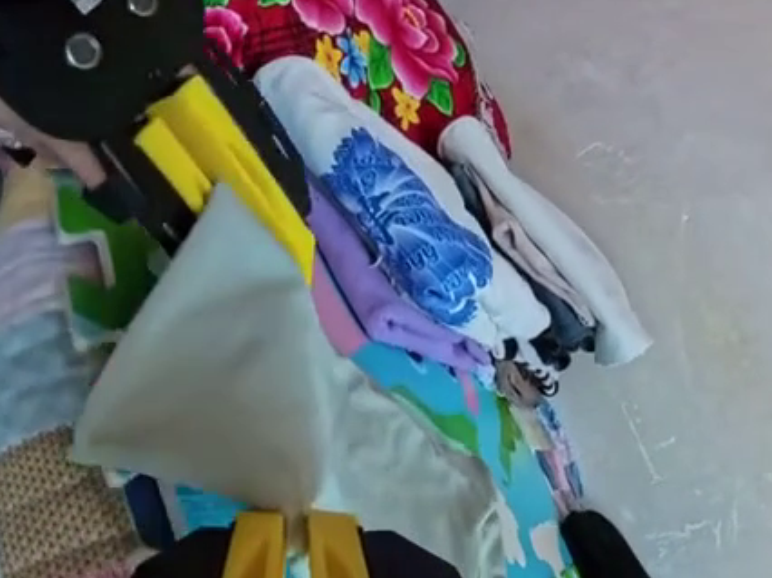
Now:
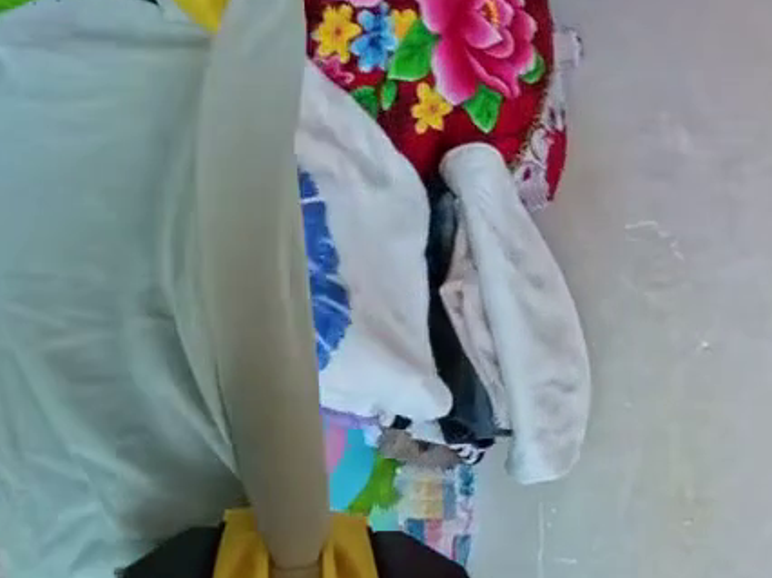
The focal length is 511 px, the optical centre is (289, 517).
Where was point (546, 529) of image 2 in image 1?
[637, 425]
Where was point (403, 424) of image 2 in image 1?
[512, 353]
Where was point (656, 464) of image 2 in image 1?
[698, 327]
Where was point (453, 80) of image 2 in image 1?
[412, 80]
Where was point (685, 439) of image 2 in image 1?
[709, 296]
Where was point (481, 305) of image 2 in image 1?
[527, 236]
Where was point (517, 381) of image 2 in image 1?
[586, 281]
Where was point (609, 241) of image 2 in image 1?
[571, 172]
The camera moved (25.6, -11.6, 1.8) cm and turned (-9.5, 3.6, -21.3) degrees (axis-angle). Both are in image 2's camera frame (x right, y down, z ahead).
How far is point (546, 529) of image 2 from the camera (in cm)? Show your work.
Same point in image 1: (637, 425)
Lens distortion: too large to triangulate
Depth by eye: about 108.3 cm
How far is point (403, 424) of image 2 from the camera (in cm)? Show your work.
Same point in image 1: (512, 353)
Lens distortion: too large to triangulate
Depth by eye: about 76.3 cm
